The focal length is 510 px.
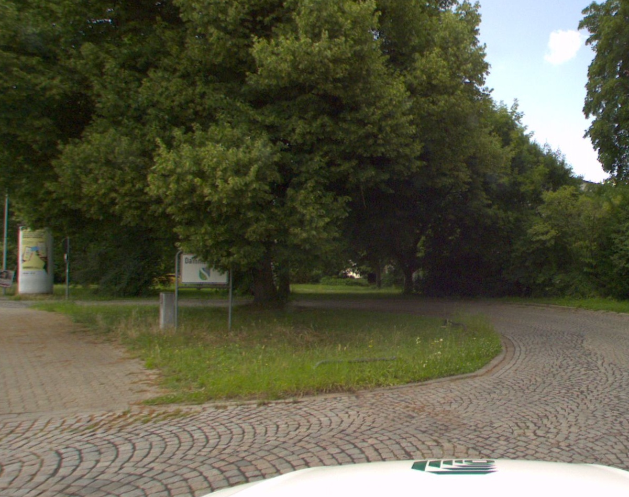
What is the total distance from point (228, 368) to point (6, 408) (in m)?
2.24

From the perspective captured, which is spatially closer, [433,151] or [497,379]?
[497,379]

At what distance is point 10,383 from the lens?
283 inches

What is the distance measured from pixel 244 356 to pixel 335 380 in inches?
71.9

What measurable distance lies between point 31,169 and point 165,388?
1030cm

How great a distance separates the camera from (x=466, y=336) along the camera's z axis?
9.50 m

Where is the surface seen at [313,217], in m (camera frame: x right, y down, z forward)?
(0.09, -0.60, 10.25)

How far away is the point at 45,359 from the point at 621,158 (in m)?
31.1

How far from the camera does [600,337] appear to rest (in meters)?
9.98

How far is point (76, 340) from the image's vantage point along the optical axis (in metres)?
10.8

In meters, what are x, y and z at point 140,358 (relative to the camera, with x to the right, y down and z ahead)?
(-2.52, 1.68, 8.71)

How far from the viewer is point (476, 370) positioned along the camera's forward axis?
7.37m

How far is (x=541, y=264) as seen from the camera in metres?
21.0

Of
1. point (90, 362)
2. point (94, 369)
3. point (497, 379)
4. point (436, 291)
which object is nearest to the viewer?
point (497, 379)

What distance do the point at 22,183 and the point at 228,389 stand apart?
9.51m

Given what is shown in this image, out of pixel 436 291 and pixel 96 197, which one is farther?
pixel 436 291

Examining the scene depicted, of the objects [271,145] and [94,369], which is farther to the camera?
[271,145]

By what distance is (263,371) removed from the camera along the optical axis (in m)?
6.90

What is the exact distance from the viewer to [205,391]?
6550mm

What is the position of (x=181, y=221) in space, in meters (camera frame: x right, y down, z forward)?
(-2.66, -0.55, 12.12)

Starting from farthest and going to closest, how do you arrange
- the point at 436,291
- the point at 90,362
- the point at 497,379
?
1. the point at 436,291
2. the point at 90,362
3. the point at 497,379

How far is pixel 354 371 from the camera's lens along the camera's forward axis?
704 cm

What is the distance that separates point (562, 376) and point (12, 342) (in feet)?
31.4
